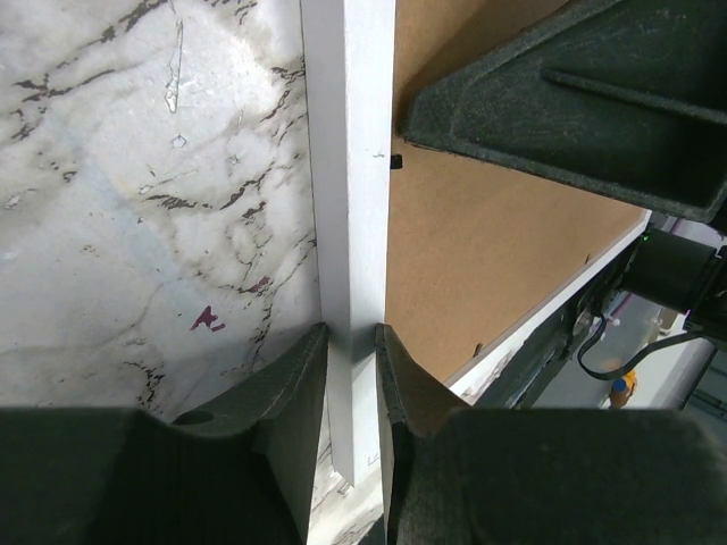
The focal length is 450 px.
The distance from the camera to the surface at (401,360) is 11 centimeters.
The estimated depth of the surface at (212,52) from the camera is 9 centimeters.
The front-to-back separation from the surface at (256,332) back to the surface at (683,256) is 24 centimeters.
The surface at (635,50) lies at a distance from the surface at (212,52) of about 10 centimeters.
